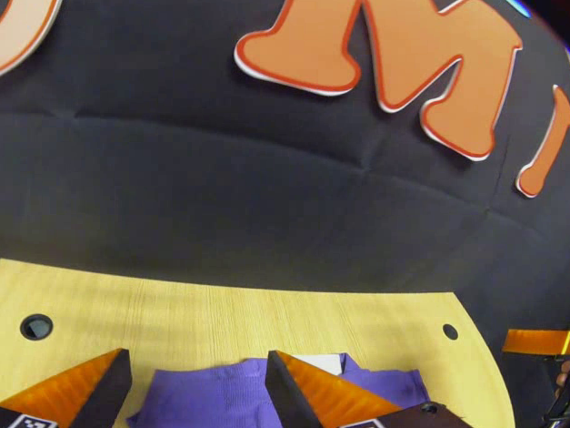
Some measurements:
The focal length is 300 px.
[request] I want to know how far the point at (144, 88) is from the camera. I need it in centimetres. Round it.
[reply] Along the camera's viewing axis, the point at (144, 88) is 25 cm out.
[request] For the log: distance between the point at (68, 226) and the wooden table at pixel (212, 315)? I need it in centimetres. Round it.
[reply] Taking depth into account, the point at (68, 226) and the wooden table at pixel (212, 315) are 28 cm apart.
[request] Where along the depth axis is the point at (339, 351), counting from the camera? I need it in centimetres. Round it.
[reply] The point at (339, 351) is at a depth of 45 cm.
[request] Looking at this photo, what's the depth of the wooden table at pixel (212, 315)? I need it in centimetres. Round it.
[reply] From where the picture was taken, the wooden table at pixel (212, 315) is about 43 cm away.
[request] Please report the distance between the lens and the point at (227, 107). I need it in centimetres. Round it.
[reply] Seen from the camera, the point at (227, 107) lies at a depth of 29 cm.
